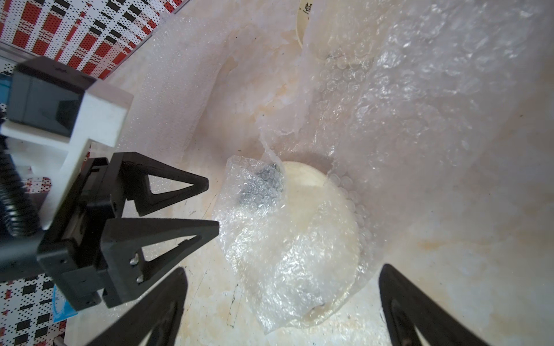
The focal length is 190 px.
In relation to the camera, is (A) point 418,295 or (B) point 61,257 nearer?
(A) point 418,295

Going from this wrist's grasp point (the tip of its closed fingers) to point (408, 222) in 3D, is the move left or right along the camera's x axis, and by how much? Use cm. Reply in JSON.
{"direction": "right", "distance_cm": 11.2}

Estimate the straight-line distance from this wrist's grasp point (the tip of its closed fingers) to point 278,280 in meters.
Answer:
0.10

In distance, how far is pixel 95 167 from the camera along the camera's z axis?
0.564ft

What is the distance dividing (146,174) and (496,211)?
303mm

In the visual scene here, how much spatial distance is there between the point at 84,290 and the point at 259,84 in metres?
0.26

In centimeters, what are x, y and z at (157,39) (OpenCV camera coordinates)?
(-28.8, -29.2, 46.2)

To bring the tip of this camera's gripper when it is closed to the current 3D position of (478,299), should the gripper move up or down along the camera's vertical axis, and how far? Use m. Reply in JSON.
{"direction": "down", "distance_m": 0.038}

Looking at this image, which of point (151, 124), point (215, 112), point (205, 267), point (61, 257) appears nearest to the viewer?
point (61, 257)

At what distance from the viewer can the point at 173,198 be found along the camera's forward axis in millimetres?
223

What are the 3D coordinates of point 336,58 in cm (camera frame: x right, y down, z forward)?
(6.6, -11.7, 21.8)

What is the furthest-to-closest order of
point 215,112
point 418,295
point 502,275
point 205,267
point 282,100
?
point 215,112 > point 205,267 > point 282,100 > point 502,275 > point 418,295

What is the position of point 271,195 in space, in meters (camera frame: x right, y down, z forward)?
(-0.007, 0.024, 0.200)

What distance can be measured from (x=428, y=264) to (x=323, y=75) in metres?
0.20

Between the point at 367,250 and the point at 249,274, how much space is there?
0.395ft

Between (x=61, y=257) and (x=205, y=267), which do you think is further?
(x=205, y=267)

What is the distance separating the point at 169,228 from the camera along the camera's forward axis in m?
0.15

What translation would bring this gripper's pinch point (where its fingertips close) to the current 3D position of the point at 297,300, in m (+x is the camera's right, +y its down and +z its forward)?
(0.016, 0.058, 0.077)

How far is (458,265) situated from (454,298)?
2.3 centimetres

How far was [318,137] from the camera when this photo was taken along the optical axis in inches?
8.65

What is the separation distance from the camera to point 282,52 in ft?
0.87

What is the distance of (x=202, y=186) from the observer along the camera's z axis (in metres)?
0.23

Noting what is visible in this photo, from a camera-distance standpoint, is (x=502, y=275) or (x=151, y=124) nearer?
(x=502, y=275)

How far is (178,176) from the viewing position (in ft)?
0.69

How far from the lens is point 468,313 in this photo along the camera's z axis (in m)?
0.14

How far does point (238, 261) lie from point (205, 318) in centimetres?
12.3

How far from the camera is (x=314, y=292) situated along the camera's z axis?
0.17 meters
